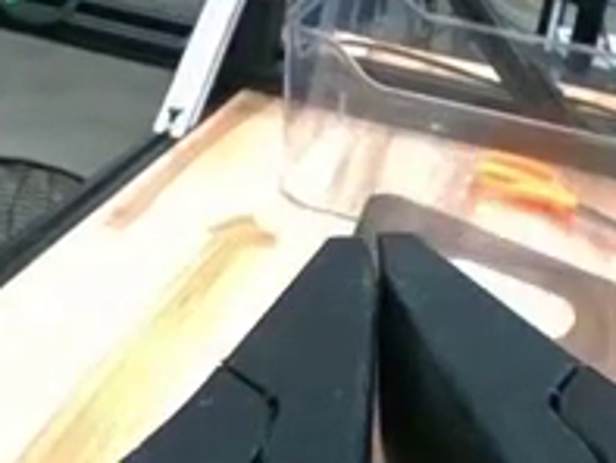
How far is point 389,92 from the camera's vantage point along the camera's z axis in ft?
1.795

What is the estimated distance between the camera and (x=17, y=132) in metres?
2.556

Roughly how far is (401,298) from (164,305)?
1.294ft

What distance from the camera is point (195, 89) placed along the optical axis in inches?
25.93

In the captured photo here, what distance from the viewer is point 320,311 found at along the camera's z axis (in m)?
0.086

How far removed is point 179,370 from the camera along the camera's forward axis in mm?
435

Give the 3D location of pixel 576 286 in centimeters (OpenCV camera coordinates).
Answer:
(14.2, 2.8, 54.8)

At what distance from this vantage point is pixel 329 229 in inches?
22.37

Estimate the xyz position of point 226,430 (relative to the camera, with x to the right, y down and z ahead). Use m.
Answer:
(-0.005, 0.013, 0.067)

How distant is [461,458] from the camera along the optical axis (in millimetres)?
74

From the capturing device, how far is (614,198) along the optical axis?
1.769ft

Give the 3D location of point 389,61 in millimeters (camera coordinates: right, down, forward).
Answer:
(47, -101, 596)

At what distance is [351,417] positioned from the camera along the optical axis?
0.070m

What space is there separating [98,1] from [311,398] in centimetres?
76.8
